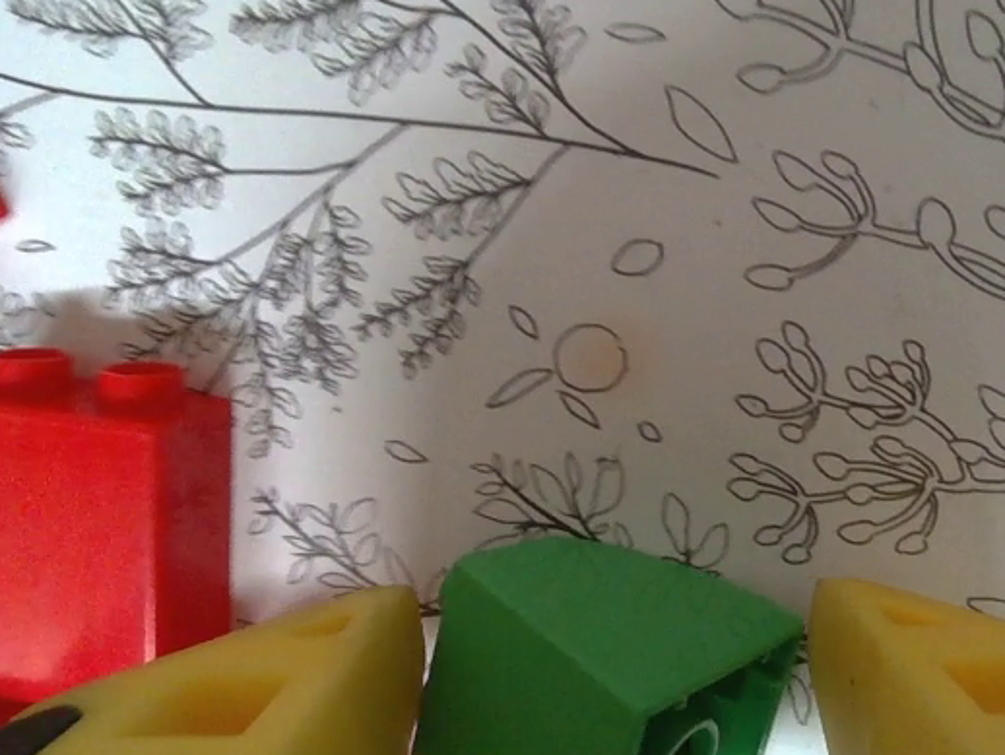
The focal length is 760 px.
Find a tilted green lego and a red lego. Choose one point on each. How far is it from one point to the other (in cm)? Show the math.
Tilted green lego: pixel (602, 670), depth ~ 7.5 cm
Red lego: pixel (97, 515), depth ~ 8.9 cm
Difference in the image plane ~ 6.1 cm
Depth difference = 8.9 - 7.5 = 1.4 cm
Total distance = sqrt(difference in the image plane**2 + depth difference**2) = sqrt(6.1**2 + 1.4**2) = 6.3 cm
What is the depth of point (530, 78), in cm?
9.1
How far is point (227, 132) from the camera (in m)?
0.10
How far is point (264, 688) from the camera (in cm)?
7.1
